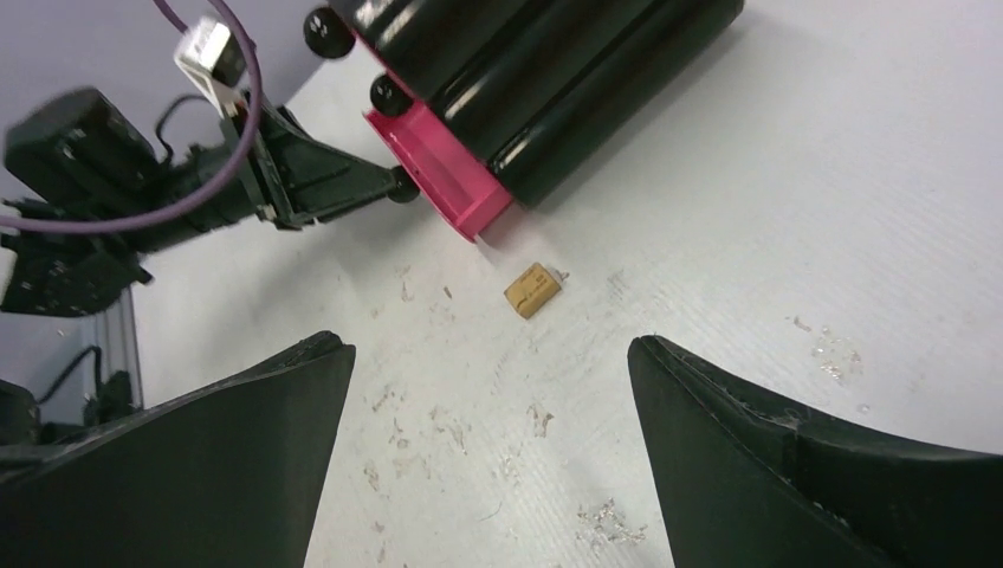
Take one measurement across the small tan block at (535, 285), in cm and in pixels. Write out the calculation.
Physical size ≈ 3.2 cm
Edges: (513, 307), (549, 274)
Size in pixels = √((549 - 513)² + (307 - 274)²) = 49 px
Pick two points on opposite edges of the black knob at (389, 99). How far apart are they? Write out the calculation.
Physical size ≈ 2.7 cm
Edges: (372, 82), (402, 112)
Size in pixels = √((402 - 372)² + (112 - 82)²) = 42 px
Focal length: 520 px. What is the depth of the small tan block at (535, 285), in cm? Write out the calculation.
Distance from the camera = focal length · physical size / size in pixels = 520 · 3.2 / 49 = 34.0 cm
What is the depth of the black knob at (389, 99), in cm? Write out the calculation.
Distance from the camera = focal length · physical size / size in pixels = 520 · 2.7 / 42 = 33.4 cm
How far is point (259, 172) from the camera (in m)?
0.368
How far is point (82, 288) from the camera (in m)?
0.368
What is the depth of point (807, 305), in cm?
26.6
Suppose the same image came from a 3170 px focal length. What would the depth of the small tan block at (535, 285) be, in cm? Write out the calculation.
Distance from the camera = focal length · physical size / size in pixels = 3170 · 3.2 / 49 = 207.0 cm
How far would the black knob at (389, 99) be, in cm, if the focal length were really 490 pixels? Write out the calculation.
Distance from the camera = focal length · physical size / size in pixels = 490 · 2.7 / 42 = 31.5 cm
